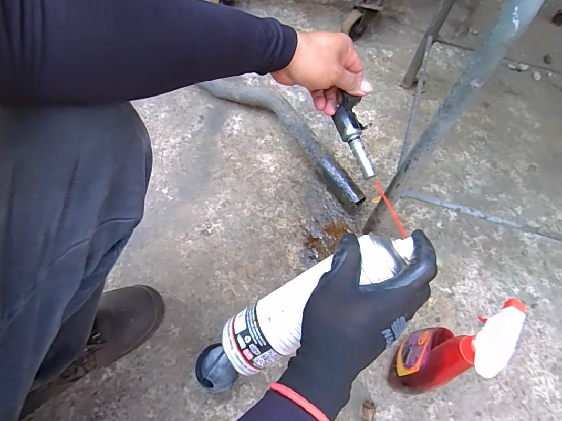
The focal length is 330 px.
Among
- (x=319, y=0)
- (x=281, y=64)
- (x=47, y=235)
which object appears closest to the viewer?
(x=47, y=235)

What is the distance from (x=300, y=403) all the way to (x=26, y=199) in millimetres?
250

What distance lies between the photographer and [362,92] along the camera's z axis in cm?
41.4

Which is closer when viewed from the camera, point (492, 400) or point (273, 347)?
point (273, 347)

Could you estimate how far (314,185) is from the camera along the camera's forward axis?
0.70 meters

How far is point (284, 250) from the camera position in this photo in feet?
2.07

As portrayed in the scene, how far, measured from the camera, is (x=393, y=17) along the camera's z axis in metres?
0.93

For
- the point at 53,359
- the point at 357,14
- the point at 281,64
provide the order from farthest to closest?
the point at 357,14 → the point at 53,359 → the point at 281,64

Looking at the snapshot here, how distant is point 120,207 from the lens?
0.29m

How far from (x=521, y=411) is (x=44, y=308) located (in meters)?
0.67

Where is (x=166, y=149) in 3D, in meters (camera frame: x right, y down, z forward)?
(-0.251, -0.134, 0.723)

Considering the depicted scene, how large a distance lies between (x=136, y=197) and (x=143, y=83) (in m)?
0.10

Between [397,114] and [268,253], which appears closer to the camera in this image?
[268,253]

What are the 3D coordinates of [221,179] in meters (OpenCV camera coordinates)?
(-0.125, -0.065, 0.695)

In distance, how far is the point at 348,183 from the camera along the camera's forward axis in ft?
2.15

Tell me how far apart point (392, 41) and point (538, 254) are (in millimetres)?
639

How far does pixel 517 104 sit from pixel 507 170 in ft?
0.70

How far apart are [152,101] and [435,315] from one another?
0.75m

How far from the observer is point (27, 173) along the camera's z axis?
0.24m

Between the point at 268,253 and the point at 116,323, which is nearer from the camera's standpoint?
the point at 116,323

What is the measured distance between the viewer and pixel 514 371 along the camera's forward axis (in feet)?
1.80

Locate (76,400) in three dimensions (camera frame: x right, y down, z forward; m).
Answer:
(-0.308, 0.287, 0.499)

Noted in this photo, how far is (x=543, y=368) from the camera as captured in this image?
1.818 ft
